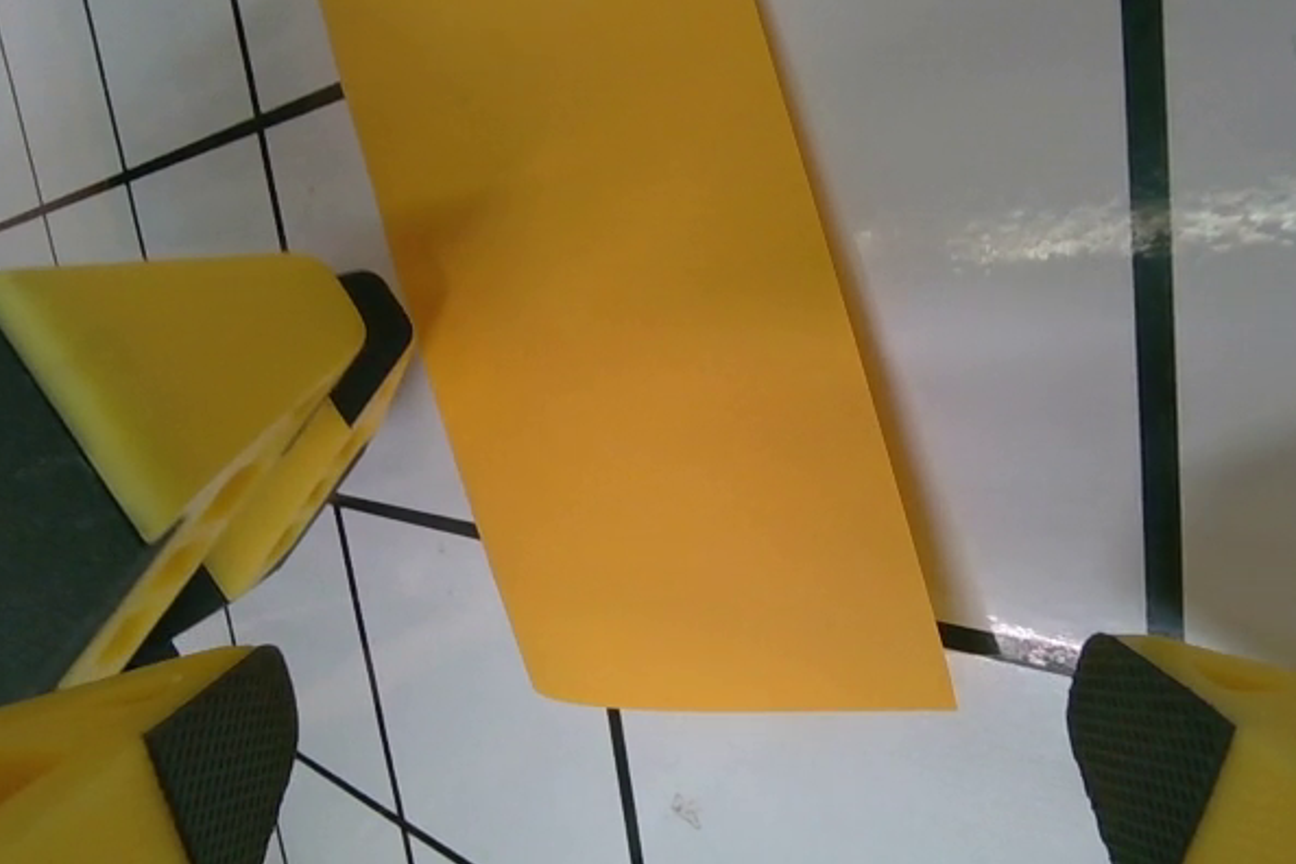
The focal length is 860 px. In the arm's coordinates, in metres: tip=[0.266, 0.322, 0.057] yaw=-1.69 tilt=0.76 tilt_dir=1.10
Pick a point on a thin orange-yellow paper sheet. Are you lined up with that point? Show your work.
Thin orange-yellow paper sheet: at (564, 86)
Where the gripper would land if lowered vertically: (880, 550)
Offset right in the picture ≈ -0.060 m
Offset up in the picture ≈ 0.068 m
Picture right, in the arm's axes = (cos(yaw), sin(yaw)) = (cos(-1.69), sin(-1.69)) = (-0.119, -0.993)
Picture up, in the arm's axes = (-sin(yaw), cos(yaw)) = (0.993, -0.119)
Move = offset right × picture right + offset up × picture up = -0.060 × (-0.119, -0.993) + 0.068 × (0.993, -0.119) = (0.075, 0.051) m
New position = tip + move = (0.266, 0.322) + (0.075, 0.051) = (0.341, 0.373) m
Distance to move = √(0.075² + 0.051²) = 0.091 m
Lined up (within 0.02 m)? 0.091 ≥ 0.02, so no
